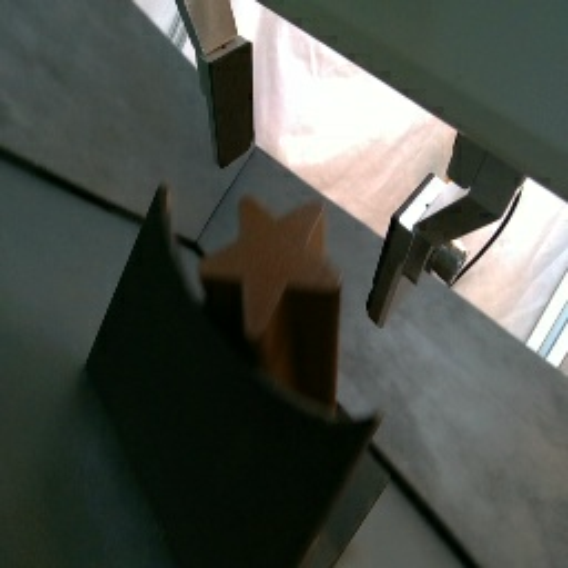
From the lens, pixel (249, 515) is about 10.9 cm away.
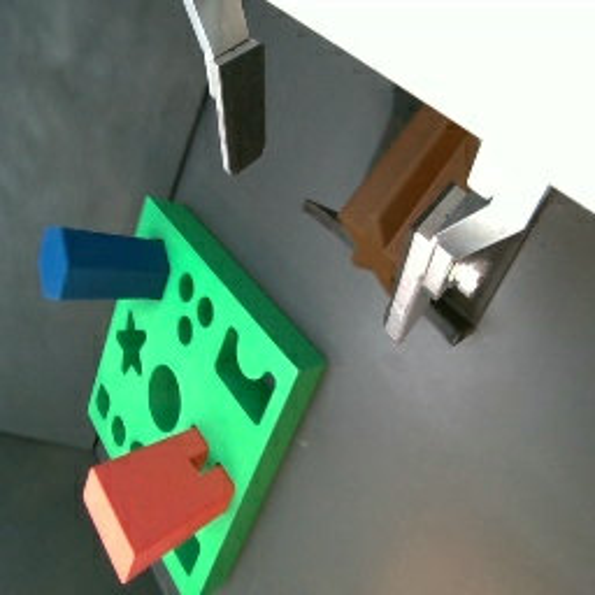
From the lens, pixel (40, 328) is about 46.0 cm away.
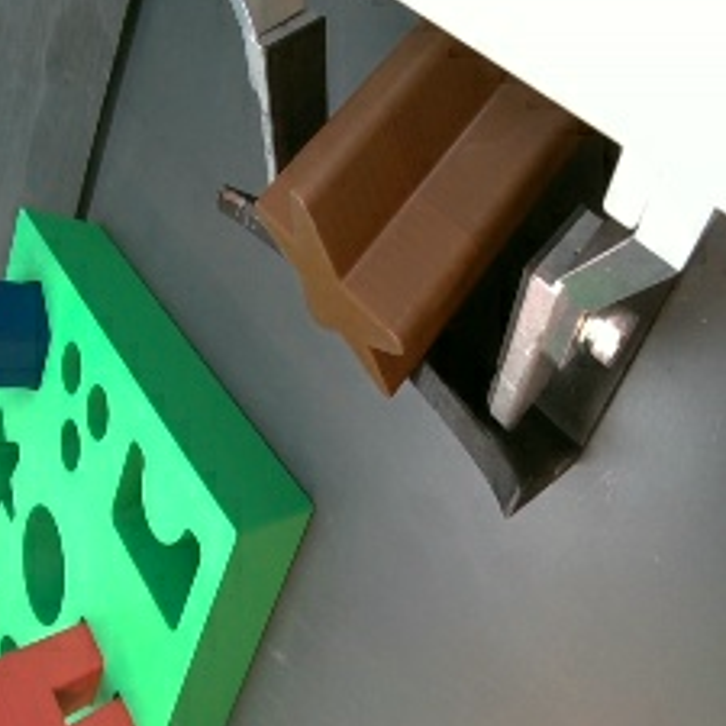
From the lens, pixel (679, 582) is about 16.0 cm away.
